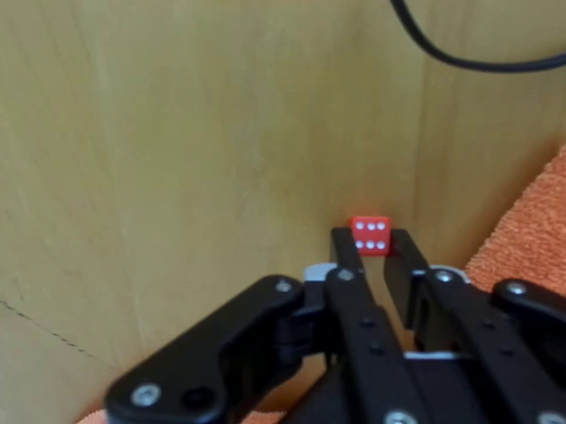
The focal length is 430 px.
The red dice at column 371, row 235 and the spot at pixel column 58, row 361 are 0.164 metres apart.
The scene depth at the red dice at column 371, row 235 is 0.170 metres.
The range from the camera to the worktop at column 204, row 147 is 0.173 metres.
The straight-line distance between the spot at pixel column 440, row 183 and the worktop at column 204, row 147 is 0.096 metres.
In camera coordinates, the spot at pixel column 431, row 221 has a depth of 0.179 metres.
For the spot at pixel column 58, row 361 versus the spot at pixel column 440, row 183, the deeper object is the spot at pixel column 58, row 361.
Relative to the camera, the spot at pixel column 543, row 45 sits at a depth of 0.154 metres.
